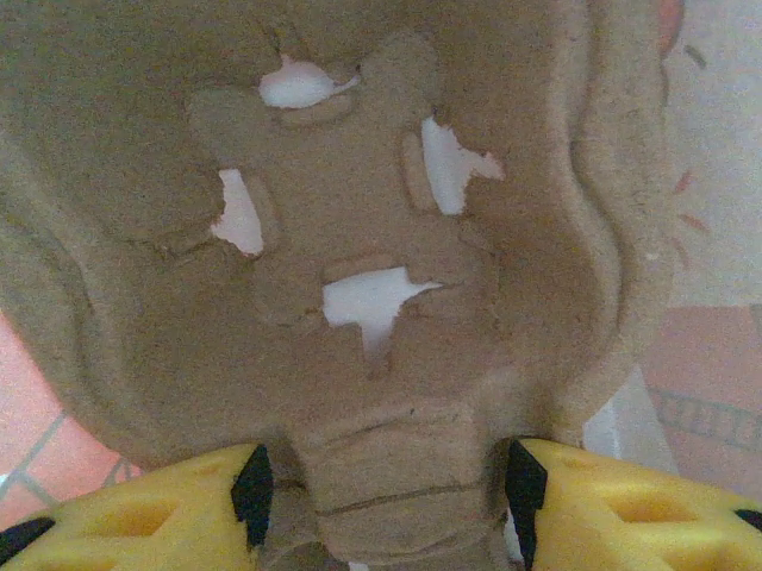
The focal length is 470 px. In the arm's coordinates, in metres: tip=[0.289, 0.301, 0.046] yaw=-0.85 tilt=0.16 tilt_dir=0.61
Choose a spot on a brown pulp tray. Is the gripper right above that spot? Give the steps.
Brown pulp tray: at (358, 179)
Going straight down, the gripper lands at: (390, 462)
Gap right in the picture: about -0.005 m
Gap up in the picture: about 0.054 m
Picture right, in the arm's axes = (cos(yaw), sin(yaw)) = (cos(-0.85), sin(-0.85)) = (0.660, -0.751)
Picture up, in the arm's axes = (-sin(yaw), cos(yaw)) = (0.751, 0.660)
Move = gap right * picture right + gap up * picture up = -0.005 * (0.660, -0.751) + 0.054 * (0.751, 0.660) = (0.037, 0.039) m
Target = tip + move = (0.289, 0.301) + (0.037, 0.039) = (0.326, 0.340) m
Length of the move = sqrt(0.037^2 + 0.039^2) = 0.054 m
Lined up (within 0.02 m)? 0.054 >= 0.02, so no
